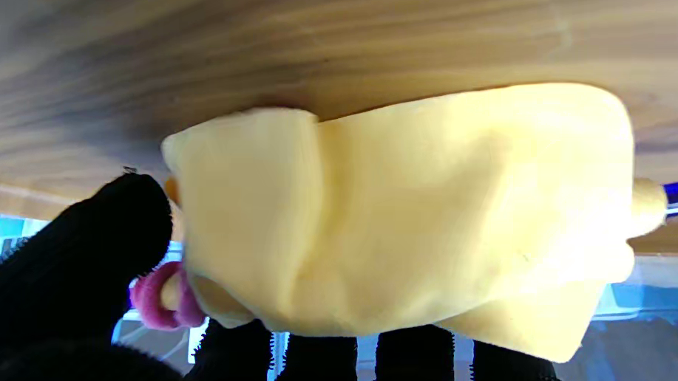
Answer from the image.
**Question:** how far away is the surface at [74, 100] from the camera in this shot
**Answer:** 7.9 cm

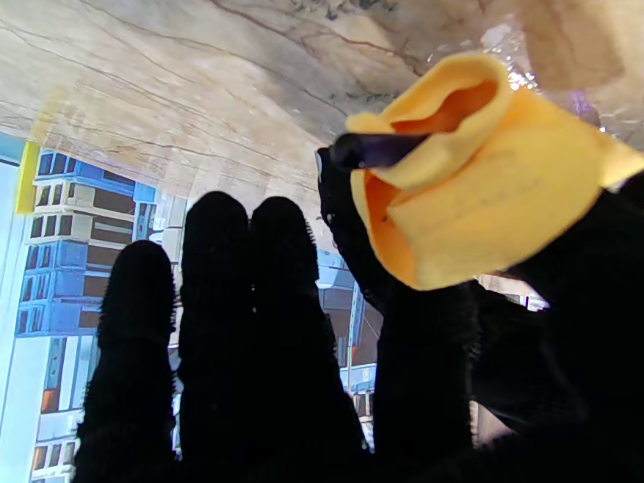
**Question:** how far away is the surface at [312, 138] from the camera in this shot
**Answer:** 22.9 cm

